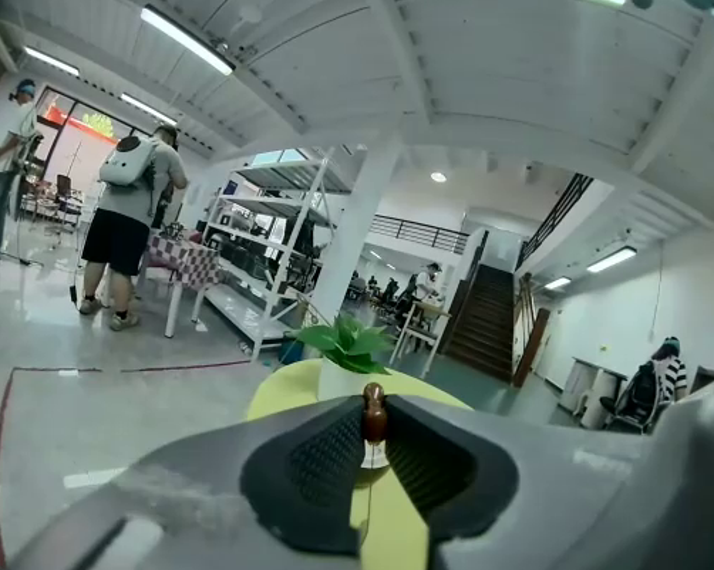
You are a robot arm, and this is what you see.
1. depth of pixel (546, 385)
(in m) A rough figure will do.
It's about 3.01 m away.
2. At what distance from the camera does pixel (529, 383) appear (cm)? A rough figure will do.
That's 295 cm.
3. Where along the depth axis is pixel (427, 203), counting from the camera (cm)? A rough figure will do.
645 cm, roughly.
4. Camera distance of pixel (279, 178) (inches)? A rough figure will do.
Depth: 95 in.
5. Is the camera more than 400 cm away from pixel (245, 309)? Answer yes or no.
no
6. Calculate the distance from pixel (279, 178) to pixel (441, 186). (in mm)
My estimate is 5554 mm.
